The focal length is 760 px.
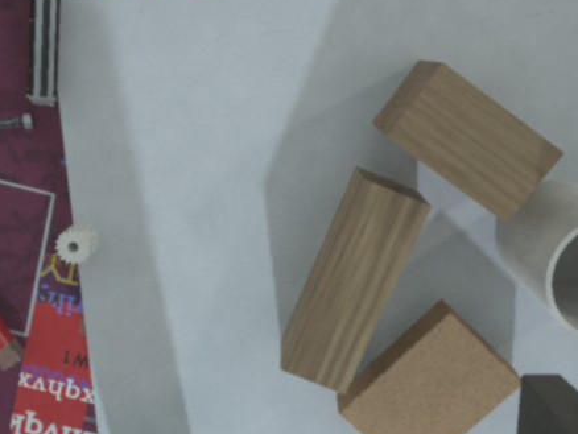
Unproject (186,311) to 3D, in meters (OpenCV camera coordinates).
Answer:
(-0.066, 0.061, 0.489)

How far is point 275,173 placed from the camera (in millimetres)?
469

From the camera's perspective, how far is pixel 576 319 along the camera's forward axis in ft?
1.366

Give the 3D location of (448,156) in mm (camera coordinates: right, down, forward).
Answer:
(81, -31, 394)

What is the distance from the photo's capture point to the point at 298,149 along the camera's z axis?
466 mm

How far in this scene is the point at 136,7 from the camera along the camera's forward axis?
1.466 feet

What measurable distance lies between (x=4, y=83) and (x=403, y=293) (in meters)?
0.279

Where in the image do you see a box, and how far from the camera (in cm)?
[428,389], 47.2 cm

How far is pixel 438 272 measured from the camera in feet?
1.585

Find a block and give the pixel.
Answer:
(351, 280)

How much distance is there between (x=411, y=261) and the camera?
0.482m

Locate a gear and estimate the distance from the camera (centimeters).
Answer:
(77, 243), 45.7 centimeters

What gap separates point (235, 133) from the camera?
46.4 cm

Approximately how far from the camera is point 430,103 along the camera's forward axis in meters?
0.388

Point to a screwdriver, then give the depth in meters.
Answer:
(44,31), 0.433 meters

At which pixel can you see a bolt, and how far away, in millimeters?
[16,122], 454 millimeters
